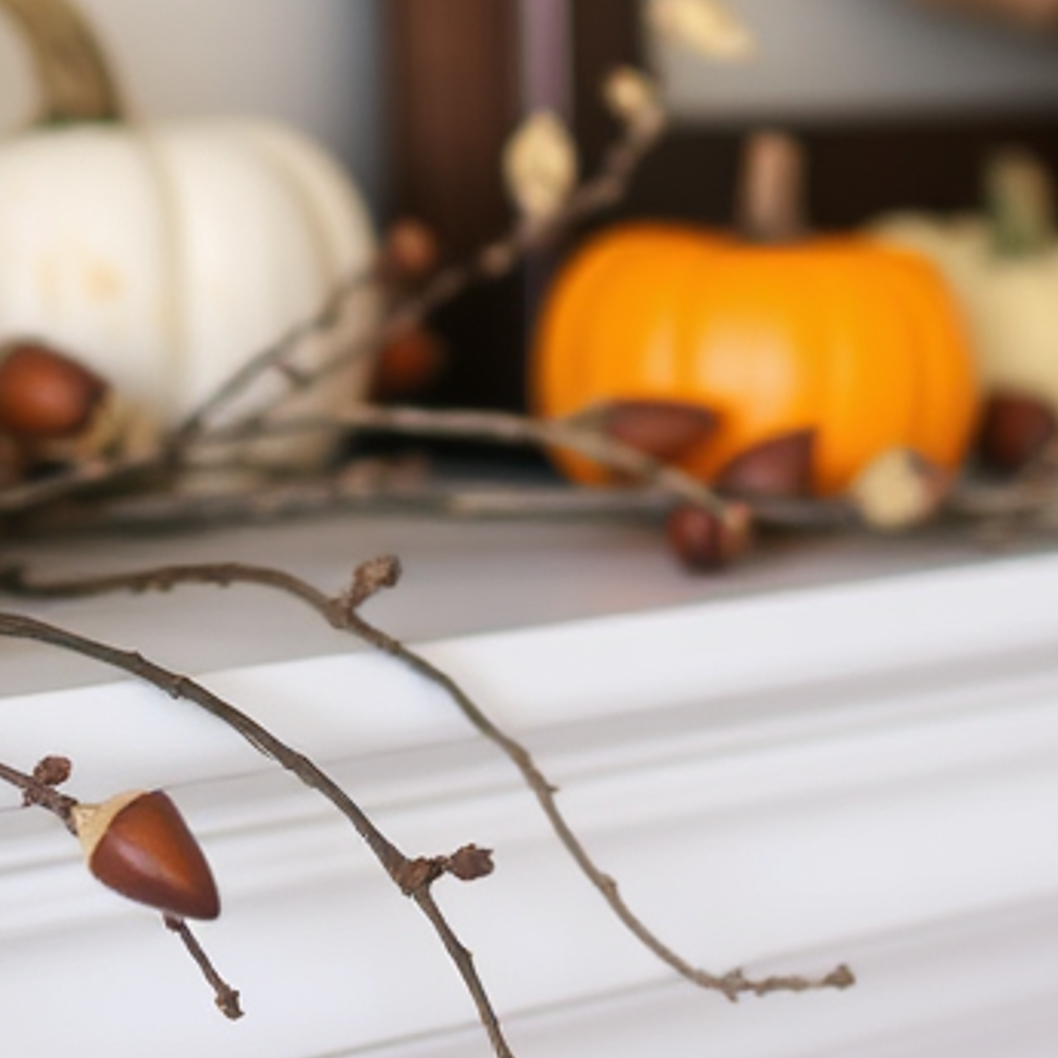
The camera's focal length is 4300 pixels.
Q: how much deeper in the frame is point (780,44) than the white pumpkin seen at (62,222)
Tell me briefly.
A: Around 22.3 cm deeper.
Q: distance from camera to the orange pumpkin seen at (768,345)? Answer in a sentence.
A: The camera is 76.7 cm from the orange pumpkin seen at (768,345).
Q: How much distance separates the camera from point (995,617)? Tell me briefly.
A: Estimated at 71.4 cm.
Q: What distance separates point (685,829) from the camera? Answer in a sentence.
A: Point (685,829) sits about 66.9 cm away.
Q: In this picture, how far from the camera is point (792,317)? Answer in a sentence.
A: I'd say 76.8 cm.
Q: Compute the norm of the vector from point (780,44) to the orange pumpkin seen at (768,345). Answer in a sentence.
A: I get 21.4 cm.
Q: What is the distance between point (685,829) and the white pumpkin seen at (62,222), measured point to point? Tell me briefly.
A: About 15.8 cm.
